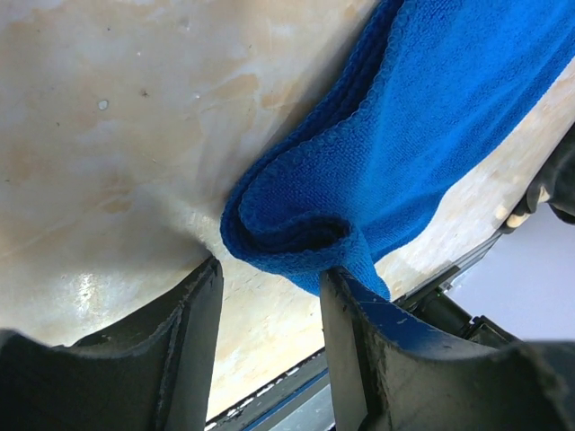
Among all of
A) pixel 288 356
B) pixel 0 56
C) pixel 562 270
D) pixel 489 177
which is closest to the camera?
pixel 0 56

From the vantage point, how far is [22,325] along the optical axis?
104mm

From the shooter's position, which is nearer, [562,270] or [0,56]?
[0,56]

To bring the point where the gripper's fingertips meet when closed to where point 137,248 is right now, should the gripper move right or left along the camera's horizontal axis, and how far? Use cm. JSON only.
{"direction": "left", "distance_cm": 3.8}

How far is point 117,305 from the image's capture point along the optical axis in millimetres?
126

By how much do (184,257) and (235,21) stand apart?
0.256 feet

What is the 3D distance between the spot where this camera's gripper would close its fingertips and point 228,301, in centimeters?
4.1

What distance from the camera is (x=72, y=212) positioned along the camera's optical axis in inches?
3.64

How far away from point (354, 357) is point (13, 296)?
8.7cm

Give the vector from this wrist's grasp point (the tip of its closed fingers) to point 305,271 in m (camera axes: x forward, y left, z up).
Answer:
(0.003, -0.014, -0.003)

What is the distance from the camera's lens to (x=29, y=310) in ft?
0.335

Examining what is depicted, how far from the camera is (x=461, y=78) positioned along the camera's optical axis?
6.65 inches

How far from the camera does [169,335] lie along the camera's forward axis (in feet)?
0.249

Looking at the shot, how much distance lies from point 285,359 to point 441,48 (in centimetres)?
24.5

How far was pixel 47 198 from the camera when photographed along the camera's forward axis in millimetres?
86

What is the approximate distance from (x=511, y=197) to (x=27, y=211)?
62.7cm

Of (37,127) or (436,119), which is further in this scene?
(436,119)

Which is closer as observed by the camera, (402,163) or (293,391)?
(402,163)

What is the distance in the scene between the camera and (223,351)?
21.2cm

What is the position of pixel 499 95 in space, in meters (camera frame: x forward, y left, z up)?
(0.204, -0.109, 0.062)

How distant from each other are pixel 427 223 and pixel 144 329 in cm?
20.2

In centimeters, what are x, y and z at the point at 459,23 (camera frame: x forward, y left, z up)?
(14.3, -6.2, 7.0)

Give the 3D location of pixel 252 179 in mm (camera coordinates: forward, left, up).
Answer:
(129, 12, 12)

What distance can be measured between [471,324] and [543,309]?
338 mm

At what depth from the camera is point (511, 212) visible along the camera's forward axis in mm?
684

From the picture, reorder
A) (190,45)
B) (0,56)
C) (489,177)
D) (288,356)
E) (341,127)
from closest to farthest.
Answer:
(0,56)
(190,45)
(341,127)
(288,356)
(489,177)

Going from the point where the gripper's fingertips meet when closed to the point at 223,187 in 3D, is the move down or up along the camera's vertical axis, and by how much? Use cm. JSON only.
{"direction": "up", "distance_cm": 2.8}
